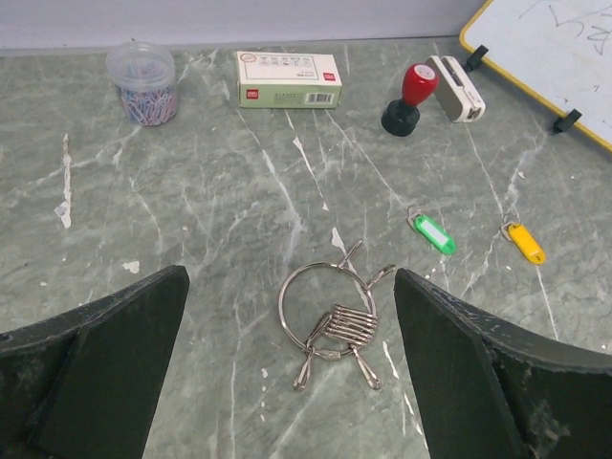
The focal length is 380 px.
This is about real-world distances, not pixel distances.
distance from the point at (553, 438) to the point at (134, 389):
0.101 m
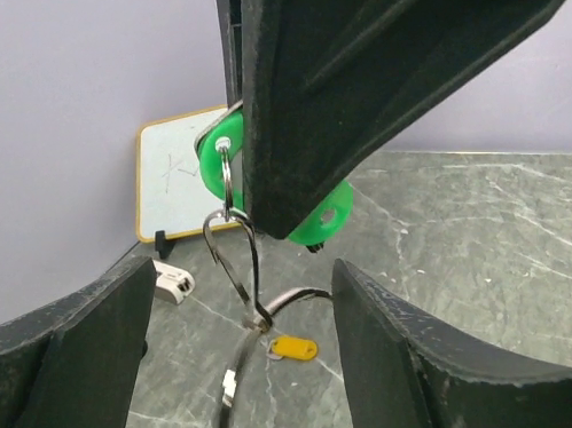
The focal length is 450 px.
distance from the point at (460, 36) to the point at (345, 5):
0.027 m
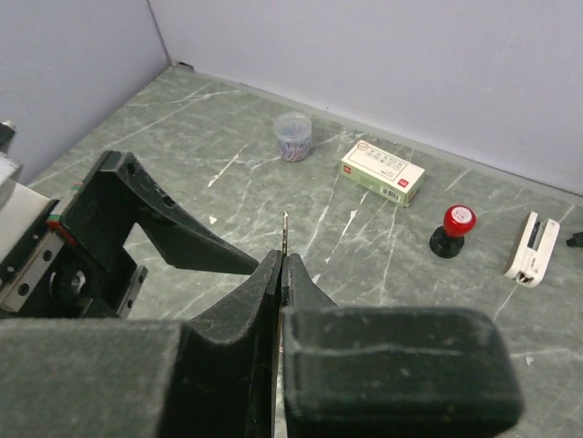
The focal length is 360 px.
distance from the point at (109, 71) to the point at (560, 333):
0.827 m
